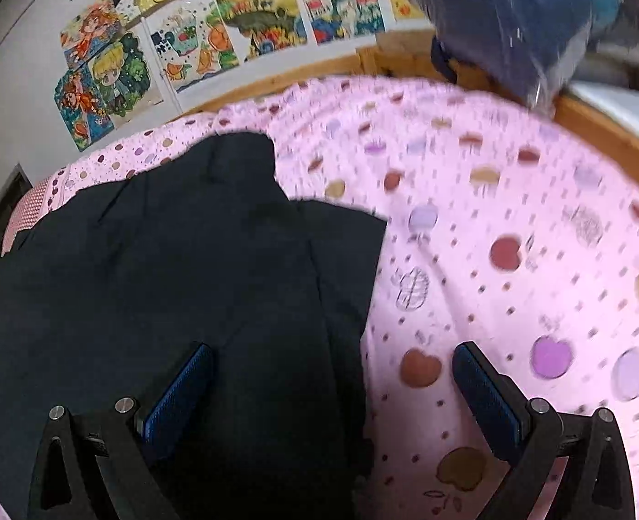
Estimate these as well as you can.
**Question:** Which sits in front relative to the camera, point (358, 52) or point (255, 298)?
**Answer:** point (255, 298)

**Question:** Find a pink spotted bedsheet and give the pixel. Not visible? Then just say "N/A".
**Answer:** (536, 247)

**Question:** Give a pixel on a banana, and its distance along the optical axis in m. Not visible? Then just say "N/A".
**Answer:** N/A

